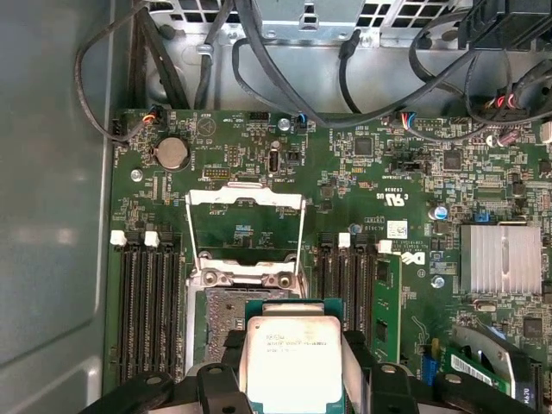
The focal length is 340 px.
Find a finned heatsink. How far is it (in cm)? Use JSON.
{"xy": [500, 260], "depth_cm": 20.6}
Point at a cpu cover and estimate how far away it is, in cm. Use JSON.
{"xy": [246, 197], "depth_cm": 21.8}
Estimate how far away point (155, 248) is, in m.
0.208
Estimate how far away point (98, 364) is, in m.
0.212
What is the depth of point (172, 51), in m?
0.244
